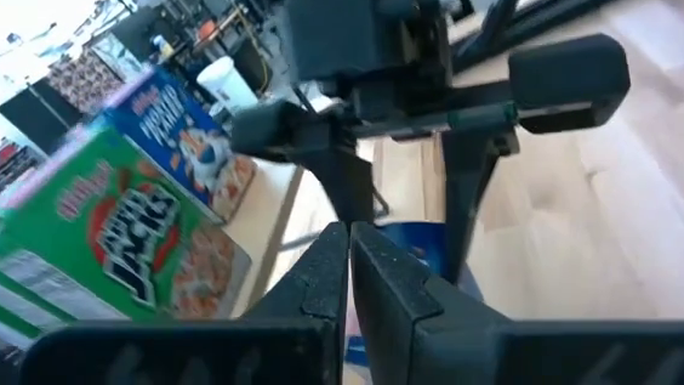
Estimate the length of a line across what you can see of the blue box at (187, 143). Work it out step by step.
Physical size ≈ 12.4 cm
Edge pixels: (126, 85), (243, 196)
Size in the image = √((243 − 126)² + (196 − 85)²) = 161 px
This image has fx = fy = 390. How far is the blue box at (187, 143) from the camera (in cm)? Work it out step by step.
Distance = focal length × physical size ÷ size in the image = 390 × 12.4 ÷ 161 = 30.0 cm
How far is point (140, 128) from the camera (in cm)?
28.3
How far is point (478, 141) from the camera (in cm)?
17.0
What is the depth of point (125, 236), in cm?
19.0
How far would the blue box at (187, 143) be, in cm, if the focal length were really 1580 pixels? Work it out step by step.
Distance = focal length × physical size ÷ size in the image = 1580 × 12.4 ÷ 161 = 121.7 cm
